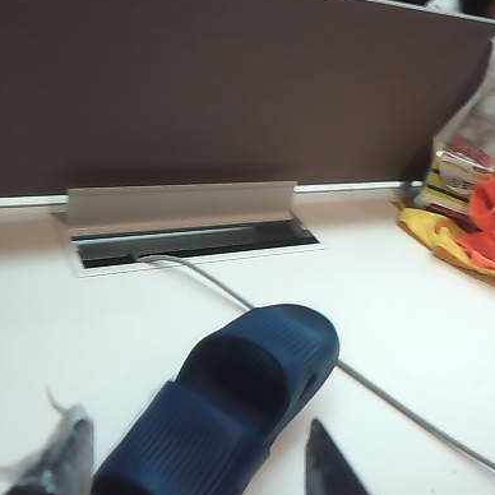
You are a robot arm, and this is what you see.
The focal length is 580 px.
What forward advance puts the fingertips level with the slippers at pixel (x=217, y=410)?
Approx. 28.4cm.

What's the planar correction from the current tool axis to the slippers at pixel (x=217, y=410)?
Left 2.4cm; down 31.0cm.

